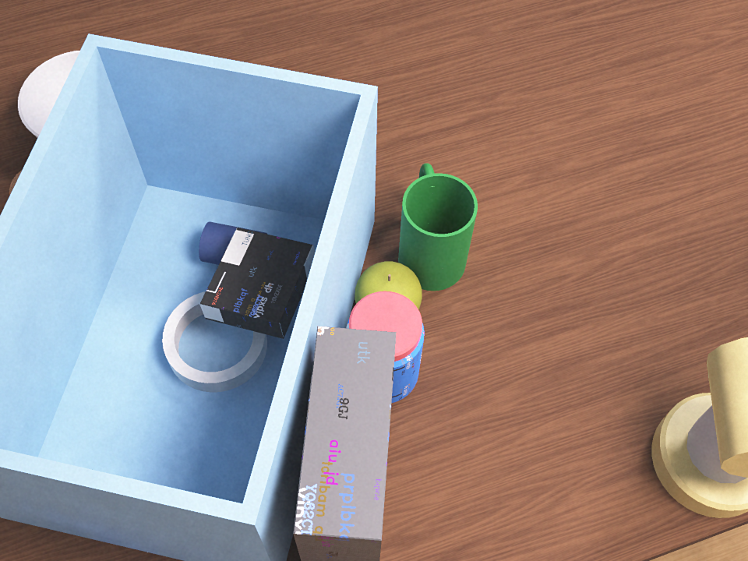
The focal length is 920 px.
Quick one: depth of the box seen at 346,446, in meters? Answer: 0.637
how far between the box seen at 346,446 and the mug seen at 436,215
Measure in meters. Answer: 0.361
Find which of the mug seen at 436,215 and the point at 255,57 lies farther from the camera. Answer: point at 255,57
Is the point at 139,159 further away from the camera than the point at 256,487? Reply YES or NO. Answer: YES.
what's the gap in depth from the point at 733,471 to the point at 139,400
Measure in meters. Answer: 0.141
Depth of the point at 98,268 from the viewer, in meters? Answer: 0.904
